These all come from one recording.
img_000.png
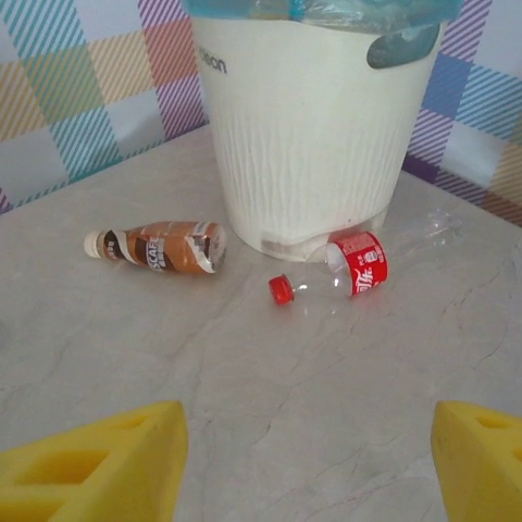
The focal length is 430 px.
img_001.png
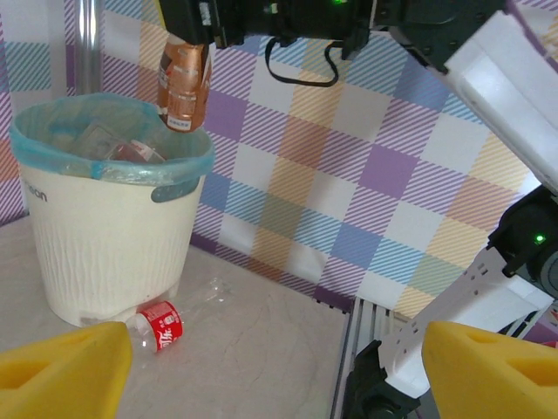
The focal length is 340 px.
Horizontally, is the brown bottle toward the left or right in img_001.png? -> left
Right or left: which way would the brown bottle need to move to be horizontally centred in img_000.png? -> right
